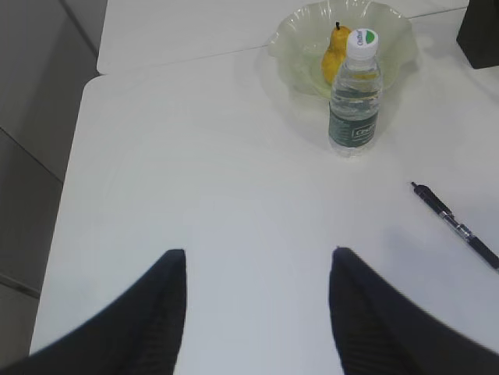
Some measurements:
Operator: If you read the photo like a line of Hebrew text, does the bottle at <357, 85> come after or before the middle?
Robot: before
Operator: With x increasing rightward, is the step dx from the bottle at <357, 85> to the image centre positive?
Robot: no
